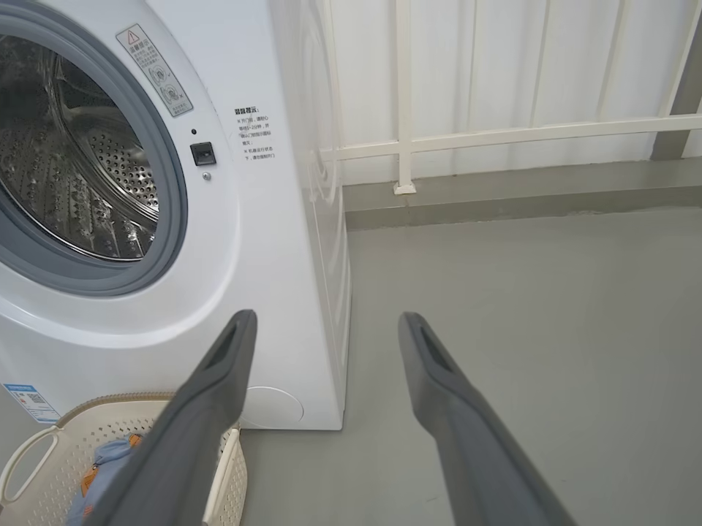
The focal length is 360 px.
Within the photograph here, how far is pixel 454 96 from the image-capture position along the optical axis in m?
1.07

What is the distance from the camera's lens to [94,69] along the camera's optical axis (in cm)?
28.9

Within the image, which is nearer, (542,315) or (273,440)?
(273,440)

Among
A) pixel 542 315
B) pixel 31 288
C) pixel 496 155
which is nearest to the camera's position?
pixel 31 288

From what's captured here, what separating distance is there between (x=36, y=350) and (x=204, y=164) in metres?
0.41

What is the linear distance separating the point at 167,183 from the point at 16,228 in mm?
272

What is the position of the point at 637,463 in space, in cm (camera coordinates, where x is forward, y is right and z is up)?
(49.1, 37.3, -26.2)

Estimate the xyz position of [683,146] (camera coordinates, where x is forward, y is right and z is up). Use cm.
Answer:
(116.2, 101.8, 35.9)

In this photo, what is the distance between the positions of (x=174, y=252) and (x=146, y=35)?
8.56 inches

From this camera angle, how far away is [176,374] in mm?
483

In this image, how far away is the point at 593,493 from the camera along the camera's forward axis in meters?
0.47

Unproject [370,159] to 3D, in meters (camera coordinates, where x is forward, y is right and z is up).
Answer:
(1.153, 0.059, 0.328)

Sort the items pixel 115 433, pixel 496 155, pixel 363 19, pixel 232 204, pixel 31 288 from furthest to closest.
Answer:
pixel 496 155 → pixel 363 19 → pixel 115 433 → pixel 31 288 → pixel 232 204

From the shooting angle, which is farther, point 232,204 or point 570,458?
point 570,458

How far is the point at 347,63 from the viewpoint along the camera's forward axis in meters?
1.01

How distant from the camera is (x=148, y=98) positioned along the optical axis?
12.15 inches

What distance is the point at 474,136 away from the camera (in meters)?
1.07

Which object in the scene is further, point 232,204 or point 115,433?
point 115,433

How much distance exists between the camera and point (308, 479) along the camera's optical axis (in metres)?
0.50

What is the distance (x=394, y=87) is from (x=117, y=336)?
94.0 centimetres

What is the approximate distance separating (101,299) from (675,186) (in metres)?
1.37

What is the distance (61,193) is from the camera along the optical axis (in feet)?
1.65

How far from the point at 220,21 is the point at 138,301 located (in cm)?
34.1
